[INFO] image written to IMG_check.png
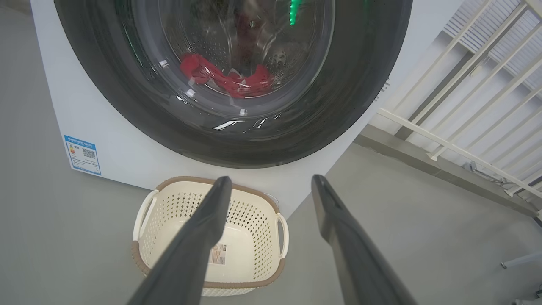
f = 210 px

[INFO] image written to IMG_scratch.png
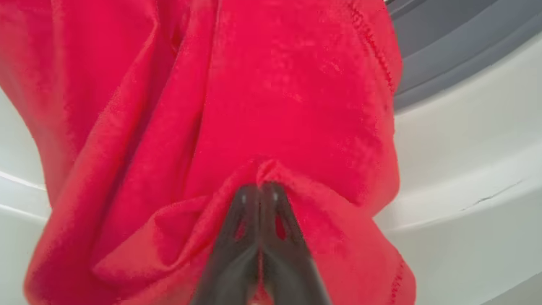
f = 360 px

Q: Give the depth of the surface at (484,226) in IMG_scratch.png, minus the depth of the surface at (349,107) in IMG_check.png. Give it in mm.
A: -118 mm
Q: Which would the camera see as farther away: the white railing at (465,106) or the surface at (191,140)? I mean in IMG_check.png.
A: The white railing at (465,106)
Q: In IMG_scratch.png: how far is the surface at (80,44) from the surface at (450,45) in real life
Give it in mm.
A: About 145 mm
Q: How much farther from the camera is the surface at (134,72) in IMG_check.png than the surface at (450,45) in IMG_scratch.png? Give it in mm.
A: 180 mm
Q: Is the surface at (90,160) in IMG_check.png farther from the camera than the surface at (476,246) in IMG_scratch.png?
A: Yes
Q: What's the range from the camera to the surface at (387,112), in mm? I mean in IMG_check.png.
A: About 1312 mm
